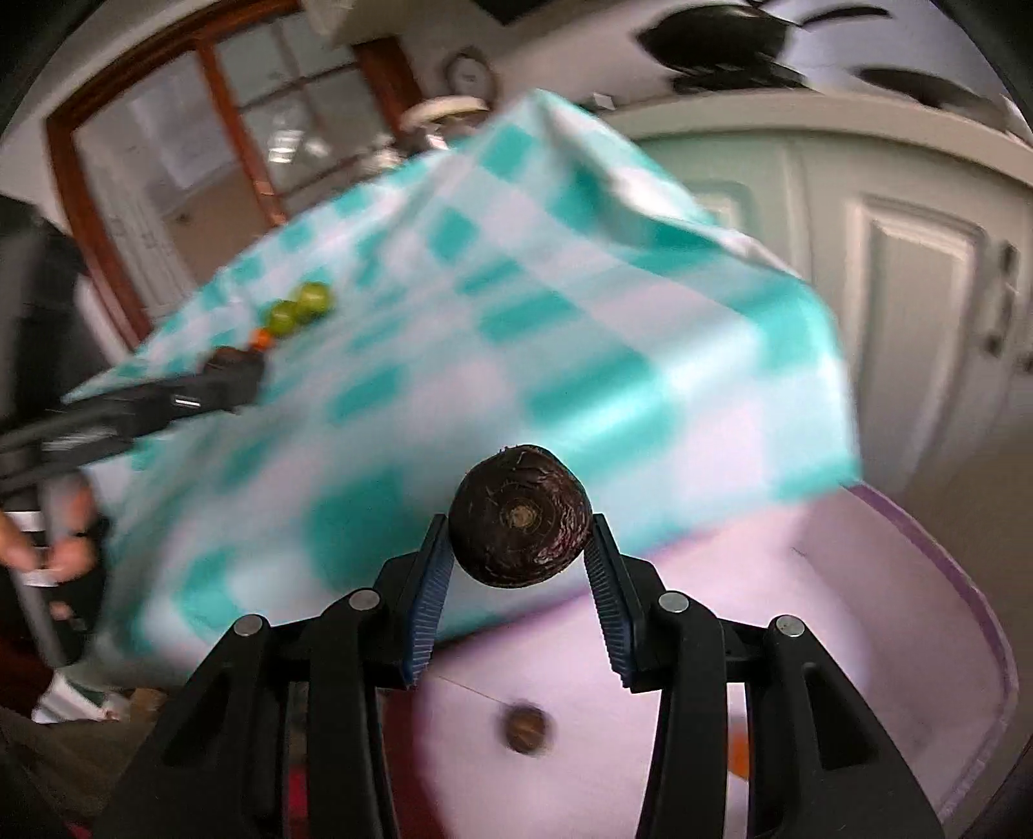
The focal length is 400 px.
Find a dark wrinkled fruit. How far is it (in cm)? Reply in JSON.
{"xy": [521, 511], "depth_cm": 10.8}
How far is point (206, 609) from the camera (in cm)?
14.9
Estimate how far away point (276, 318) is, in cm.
52.1
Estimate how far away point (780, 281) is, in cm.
17.1
